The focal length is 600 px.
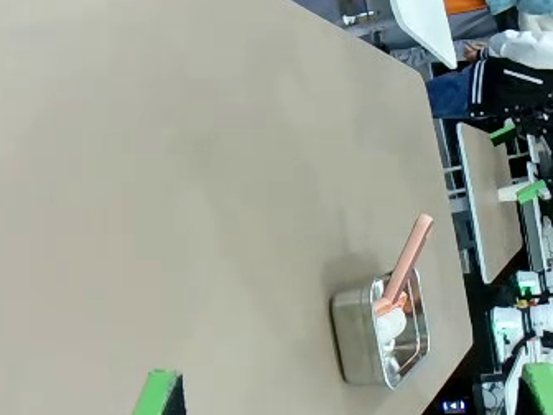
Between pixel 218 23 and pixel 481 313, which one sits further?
pixel 481 313

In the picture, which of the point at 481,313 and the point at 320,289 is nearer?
the point at 320,289

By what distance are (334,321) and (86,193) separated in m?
0.351

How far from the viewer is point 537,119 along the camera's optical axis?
2.323ft

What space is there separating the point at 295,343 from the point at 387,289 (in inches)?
5.77

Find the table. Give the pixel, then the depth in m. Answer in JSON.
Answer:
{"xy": [68, 142], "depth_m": 0.374}

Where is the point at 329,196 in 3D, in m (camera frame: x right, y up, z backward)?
(0.063, 0.013, -0.709)

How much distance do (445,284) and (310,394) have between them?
1.920ft

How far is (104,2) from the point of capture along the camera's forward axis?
42.2 centimetres

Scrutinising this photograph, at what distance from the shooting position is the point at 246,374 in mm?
496

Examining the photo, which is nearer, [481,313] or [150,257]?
[150,257]

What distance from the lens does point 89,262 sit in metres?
0.374

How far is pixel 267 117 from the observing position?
612 mm

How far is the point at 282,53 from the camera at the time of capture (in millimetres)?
664

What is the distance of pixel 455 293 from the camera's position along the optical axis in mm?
1141

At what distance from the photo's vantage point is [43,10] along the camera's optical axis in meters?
0.368

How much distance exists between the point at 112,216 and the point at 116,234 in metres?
0.013

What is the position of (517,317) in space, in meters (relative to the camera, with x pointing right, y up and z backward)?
(0.888, -0.408, -2.067)
